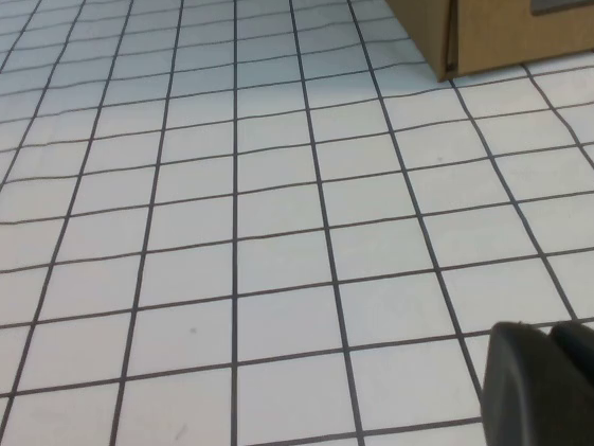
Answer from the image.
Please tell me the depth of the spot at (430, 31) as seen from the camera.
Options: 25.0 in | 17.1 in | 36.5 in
17.1 in
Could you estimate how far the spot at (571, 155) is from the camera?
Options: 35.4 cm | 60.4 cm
35.4 cm
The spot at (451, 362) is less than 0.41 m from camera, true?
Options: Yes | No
Yes
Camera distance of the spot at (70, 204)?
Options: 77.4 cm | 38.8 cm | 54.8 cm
38.8 cm
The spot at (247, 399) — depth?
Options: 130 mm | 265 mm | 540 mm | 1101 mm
265 mm
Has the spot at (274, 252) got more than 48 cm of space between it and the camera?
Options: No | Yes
No
